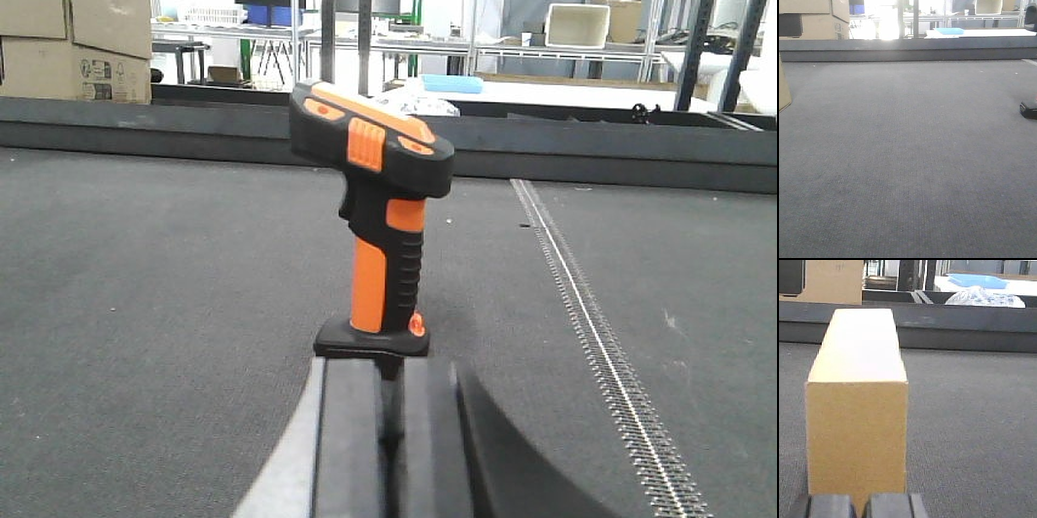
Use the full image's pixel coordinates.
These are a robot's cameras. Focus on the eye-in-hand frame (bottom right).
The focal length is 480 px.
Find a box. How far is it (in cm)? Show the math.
Position in the image: (855, 410)
Endpoints: (805, 412), (906, 412)
Apparent span = 906 − 805 = 101 px
Physical span ≈ 5.3 cm
Distance = focal length × physical span ÷ apparent span = 480 × 5.3 ÷ 101 = 25.2 cm
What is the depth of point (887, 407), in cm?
25.1
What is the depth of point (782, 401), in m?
0.628
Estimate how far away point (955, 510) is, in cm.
41.4
